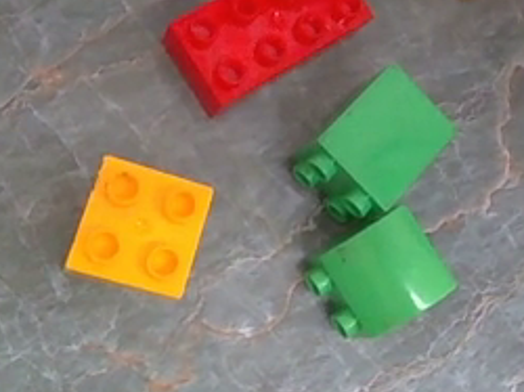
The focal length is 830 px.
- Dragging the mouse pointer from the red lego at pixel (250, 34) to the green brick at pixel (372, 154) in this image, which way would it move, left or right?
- Right.
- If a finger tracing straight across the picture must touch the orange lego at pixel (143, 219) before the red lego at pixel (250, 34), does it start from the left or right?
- Left.
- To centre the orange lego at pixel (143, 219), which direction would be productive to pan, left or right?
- Left.
